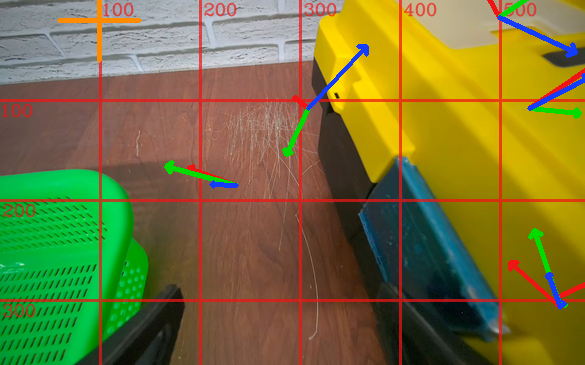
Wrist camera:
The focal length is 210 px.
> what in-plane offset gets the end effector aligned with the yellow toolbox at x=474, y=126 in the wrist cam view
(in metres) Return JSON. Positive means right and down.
{"right_m": 0.068, "down_m": -0.071}
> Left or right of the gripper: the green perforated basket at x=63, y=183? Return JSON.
{"value": "left"}
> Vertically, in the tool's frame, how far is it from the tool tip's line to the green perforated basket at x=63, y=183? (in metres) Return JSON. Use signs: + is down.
{"down_m": -0.012}
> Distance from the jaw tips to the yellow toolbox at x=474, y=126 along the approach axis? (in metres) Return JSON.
{"value_m": 0.013}
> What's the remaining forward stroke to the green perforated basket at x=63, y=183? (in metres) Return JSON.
{"value_m": 0.082}
